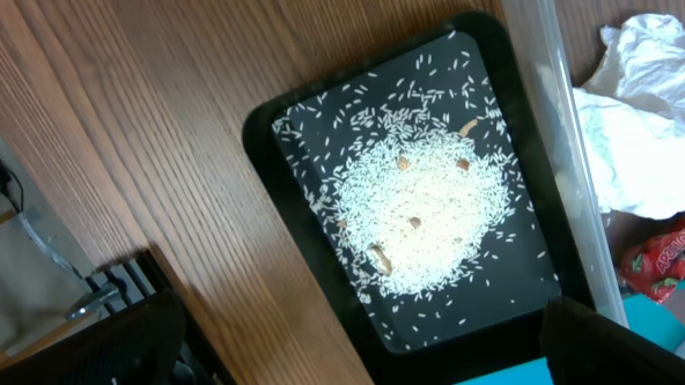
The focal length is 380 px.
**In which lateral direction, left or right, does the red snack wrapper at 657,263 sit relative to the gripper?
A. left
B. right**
B. right

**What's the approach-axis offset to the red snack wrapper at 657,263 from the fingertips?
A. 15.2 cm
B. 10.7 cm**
A. 15.2 cm

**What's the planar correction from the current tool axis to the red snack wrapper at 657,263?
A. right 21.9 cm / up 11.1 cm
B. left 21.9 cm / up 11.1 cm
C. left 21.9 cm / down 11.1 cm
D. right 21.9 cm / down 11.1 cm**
D. right 21.9 cm / down 11.1 cm

